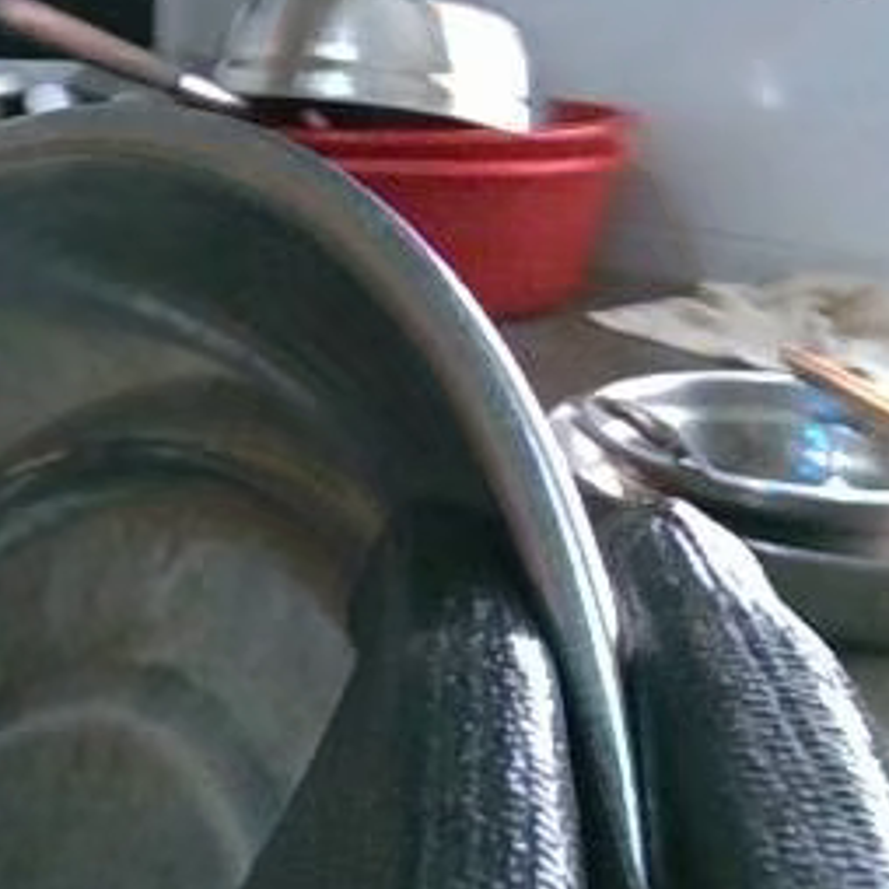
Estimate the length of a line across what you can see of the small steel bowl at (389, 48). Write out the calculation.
Physical size ~ 17.2 cm
Endpoints: (230, 29), (525, 65)
Apparent size = sqrt((525 - 230)**2 + (65 - 29)**2) = 297 px
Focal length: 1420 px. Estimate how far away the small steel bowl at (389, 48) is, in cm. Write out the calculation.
Distance = focal length * physical size / apparent size = 1420 * 17.2 / 297 = 82.2 cm
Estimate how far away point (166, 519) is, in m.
0.153
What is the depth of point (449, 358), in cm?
8.9
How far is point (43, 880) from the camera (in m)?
0.153
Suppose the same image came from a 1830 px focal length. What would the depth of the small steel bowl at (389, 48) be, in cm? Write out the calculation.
Distance = focal length * physical size / apparent size = 1830 * 17.2 / 297 = 106.0 cm
